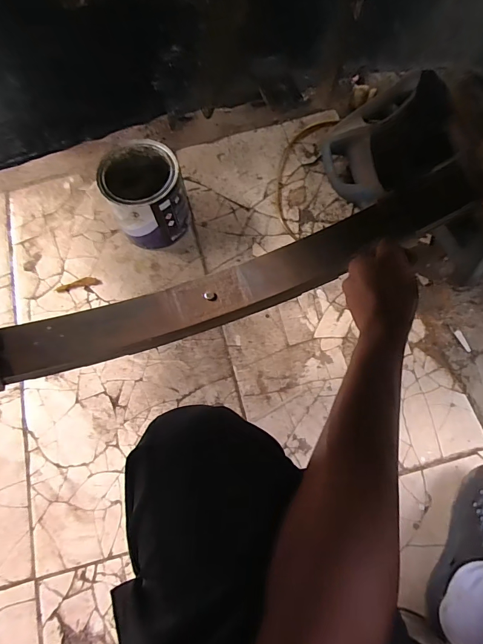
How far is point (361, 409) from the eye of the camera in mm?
304

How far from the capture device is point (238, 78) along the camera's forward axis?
19.2 cm

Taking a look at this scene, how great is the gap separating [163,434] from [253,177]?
0.670m

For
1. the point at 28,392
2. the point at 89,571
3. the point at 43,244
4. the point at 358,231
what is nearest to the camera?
the point at 358,231

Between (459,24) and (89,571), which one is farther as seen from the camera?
(89,571)

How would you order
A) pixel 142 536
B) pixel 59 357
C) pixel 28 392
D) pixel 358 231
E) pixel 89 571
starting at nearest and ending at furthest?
1. pixel 142 536
2. pixel 59 357
3. pixel 358 231
4. pixel 89 571
5. pixel 28 392

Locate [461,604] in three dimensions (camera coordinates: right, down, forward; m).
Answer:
(0.287, 0.370, 0.486)

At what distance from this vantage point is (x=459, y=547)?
546 mm

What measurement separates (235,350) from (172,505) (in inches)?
17.72

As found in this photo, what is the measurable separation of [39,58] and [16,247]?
701 millimetres

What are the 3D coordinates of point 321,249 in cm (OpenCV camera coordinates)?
(10.7, -9.7, 50.0)

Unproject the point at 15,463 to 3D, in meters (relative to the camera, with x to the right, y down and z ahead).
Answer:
(-0.384, 0.240, 0.631)

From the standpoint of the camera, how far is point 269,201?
80.8 cm

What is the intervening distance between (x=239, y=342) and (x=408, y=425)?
1.096ft

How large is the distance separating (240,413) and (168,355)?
0.175 m

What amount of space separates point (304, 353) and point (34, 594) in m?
0.586

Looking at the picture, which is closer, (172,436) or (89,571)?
(172,436)

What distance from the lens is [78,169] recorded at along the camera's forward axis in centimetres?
81.8

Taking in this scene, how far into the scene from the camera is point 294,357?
0.711 m

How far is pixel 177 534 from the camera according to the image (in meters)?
0.269

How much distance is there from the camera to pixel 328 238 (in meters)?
0.497

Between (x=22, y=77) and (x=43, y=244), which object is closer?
(x=22, y=77)

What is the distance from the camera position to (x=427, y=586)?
0.557 m
